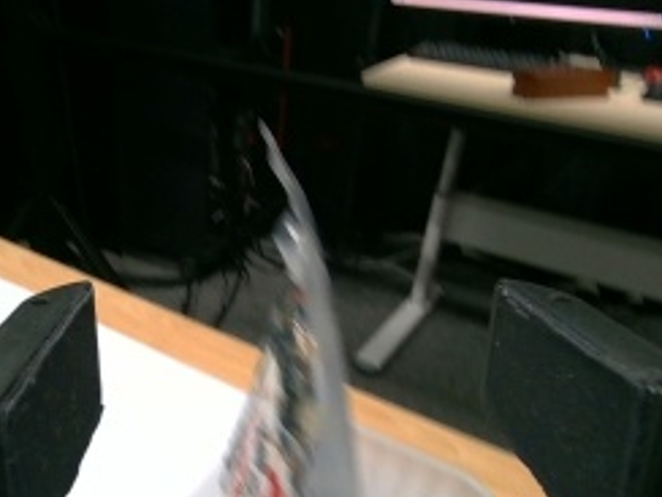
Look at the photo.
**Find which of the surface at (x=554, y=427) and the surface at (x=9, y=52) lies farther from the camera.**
surface at (x=9, y=52)

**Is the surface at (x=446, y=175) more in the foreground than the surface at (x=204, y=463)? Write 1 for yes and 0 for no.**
0

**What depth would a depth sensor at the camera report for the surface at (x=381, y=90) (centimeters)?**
109

